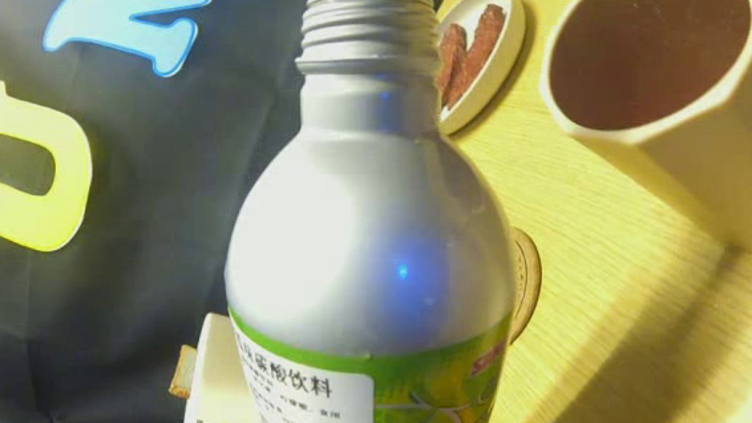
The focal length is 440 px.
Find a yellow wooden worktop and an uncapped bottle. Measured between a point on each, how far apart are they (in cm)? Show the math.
Yellow wooden worktop: pixel (710, 369), depth ~ 14.5 cm
Uncapped bottle: pixel (372, 276), depth ~ 7.0 cm
Offset in the image plane ~ 15.4 cm
Depth offset = 14.5 - 7.0 = 7.5 cm
Distance = sqrt(offset in the image plane**2 + depth offset**2) = sqrt(15.4**2 + 7.5**2) = 17.1 cm
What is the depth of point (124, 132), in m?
0.568
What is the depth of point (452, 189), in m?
0.076
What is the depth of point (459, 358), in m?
0.079
